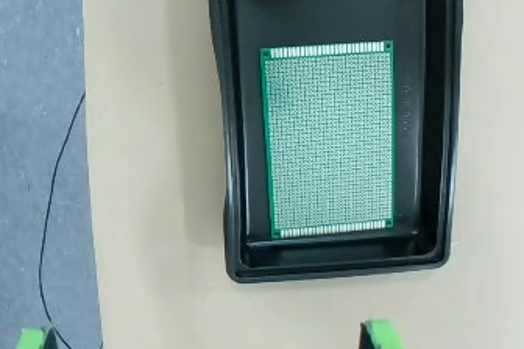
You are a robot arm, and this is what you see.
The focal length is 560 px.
The perforated green board: how wide in mm? Number only.
Answer:
79
